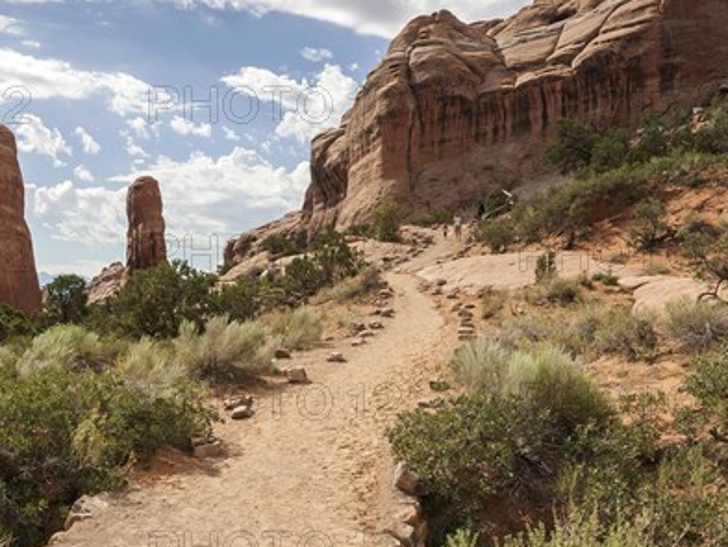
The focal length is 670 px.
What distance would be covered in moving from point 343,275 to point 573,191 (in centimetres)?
914

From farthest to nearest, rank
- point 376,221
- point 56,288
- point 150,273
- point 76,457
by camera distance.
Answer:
point 376,221 → point 56,288 → point 150,273 → point 76,457

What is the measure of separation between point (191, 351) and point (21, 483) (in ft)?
18.0

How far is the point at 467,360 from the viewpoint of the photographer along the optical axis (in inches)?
384

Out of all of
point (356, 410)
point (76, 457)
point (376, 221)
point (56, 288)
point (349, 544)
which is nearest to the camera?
point (349, 544)

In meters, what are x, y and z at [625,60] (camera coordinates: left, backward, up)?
(-18.91, -50.75, 15.42)

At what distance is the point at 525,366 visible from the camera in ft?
26.0

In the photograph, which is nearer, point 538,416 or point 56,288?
point 538,416

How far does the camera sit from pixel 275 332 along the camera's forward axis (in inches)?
625

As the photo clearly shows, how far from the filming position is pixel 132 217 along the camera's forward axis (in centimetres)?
5852

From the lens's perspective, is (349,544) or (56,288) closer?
(349,544)

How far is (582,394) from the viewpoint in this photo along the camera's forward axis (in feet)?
25.3

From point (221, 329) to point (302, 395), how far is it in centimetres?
277

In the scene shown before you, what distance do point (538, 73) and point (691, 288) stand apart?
145 ft

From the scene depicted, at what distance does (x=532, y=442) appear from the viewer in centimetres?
696

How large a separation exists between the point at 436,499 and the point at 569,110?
50.9 metres

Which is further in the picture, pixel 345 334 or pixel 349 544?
pixel 345 334

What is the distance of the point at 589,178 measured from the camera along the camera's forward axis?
28.0m

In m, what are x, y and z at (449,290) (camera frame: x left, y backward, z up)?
(-2.67, -21.48, -0.55)

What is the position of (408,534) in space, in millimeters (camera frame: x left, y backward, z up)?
(-376, -5684, -2237)

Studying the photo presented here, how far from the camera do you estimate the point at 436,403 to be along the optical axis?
8.75 m

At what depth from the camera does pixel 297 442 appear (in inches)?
326

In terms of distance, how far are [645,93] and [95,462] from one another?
5188cm
